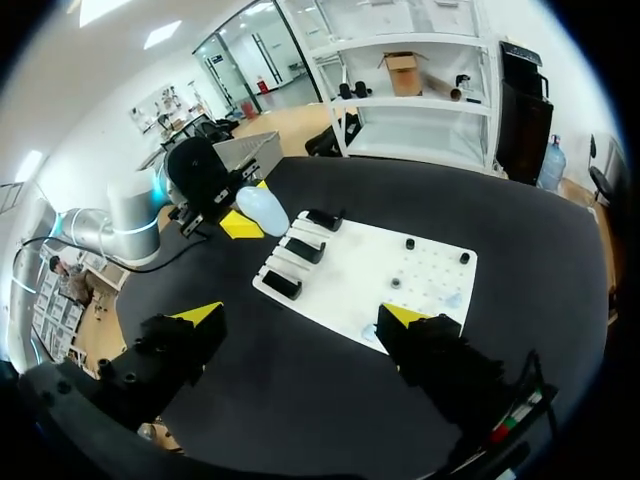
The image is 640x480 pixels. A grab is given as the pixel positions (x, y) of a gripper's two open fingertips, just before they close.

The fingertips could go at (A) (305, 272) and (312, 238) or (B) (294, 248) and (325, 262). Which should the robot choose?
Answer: A

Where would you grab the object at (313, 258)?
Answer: [[301, 267], [315, 243]]

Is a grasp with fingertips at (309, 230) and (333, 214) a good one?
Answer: Yes

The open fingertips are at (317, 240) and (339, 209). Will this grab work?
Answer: Yes

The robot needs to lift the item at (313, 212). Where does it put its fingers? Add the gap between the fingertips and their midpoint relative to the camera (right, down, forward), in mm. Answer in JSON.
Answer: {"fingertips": [[317, 237], [333, 210]], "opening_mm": 57, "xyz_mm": [29, -15, 335]}

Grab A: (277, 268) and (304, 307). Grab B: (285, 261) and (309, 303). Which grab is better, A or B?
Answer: A

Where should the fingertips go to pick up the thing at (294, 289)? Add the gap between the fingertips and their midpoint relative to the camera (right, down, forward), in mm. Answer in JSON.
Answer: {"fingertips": [[279, 302], [295, 277]], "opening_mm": 43, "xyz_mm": [-27, 79, 286]}

